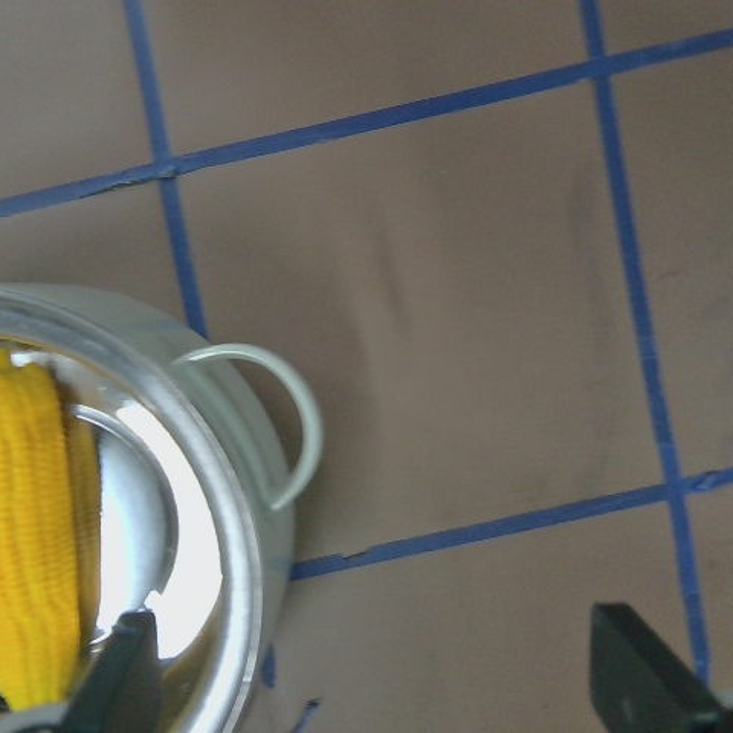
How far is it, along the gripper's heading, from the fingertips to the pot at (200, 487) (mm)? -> 111 millimeters.
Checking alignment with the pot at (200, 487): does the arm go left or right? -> Left.
